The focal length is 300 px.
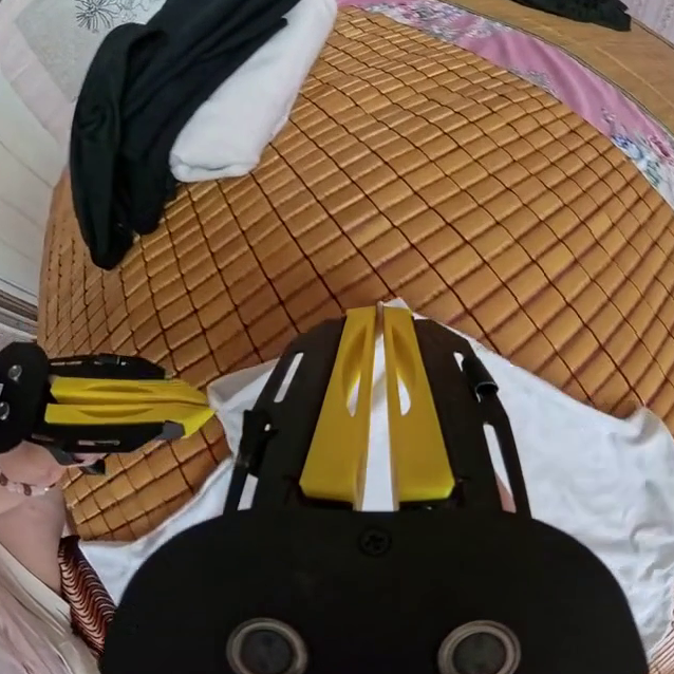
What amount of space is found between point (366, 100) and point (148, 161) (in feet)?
0.76

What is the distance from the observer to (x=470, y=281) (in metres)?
0.20

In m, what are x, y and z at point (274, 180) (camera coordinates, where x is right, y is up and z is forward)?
(-0.063, 0.146, 0.255)

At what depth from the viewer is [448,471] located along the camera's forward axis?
0.06 meters

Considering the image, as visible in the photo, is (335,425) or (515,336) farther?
(515,336)

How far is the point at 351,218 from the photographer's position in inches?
8.94

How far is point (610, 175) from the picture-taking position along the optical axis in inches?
7.28

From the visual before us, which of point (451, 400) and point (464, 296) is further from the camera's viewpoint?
point (464, 296)

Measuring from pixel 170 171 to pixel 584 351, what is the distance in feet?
1.26

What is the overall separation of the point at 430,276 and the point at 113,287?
31.8 centimetres

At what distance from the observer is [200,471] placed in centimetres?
21.3

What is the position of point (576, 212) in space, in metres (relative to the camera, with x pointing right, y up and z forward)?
(0.205, 0.105, 0.187)

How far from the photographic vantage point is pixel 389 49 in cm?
28.7

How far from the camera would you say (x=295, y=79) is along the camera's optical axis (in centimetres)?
22.2

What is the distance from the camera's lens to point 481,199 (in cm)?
20.7

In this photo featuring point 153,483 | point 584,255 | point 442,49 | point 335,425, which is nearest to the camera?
point 335,425

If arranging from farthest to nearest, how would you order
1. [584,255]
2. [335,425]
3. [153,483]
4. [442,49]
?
[442,49], [153,483], [584,255], [335,425]

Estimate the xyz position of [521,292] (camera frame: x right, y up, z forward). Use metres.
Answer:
(0.133, 0.031, 0.187)

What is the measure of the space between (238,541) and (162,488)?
9.22 inches

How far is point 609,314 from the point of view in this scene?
167 millimetres

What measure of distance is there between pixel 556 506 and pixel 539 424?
0.209ft

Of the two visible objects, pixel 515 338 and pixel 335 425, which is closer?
pixel 335 425

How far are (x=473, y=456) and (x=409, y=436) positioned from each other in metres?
0.02
